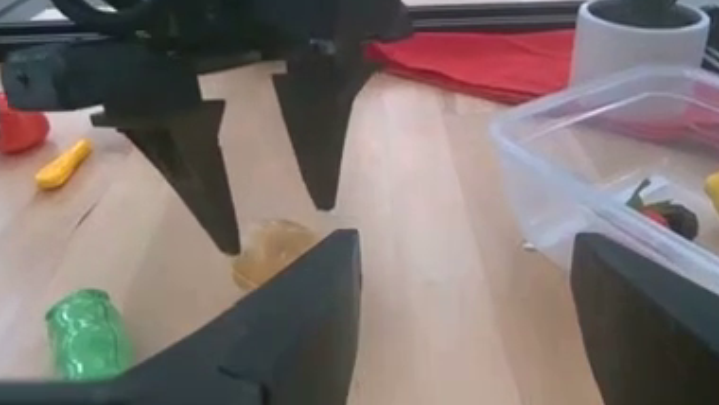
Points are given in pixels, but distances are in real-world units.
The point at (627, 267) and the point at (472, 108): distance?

It's about 42.7 centimeters.

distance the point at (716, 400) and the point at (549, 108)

My estimate is 29.7 centimeters.

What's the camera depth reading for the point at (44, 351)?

The depth is 30.6 centimeters.

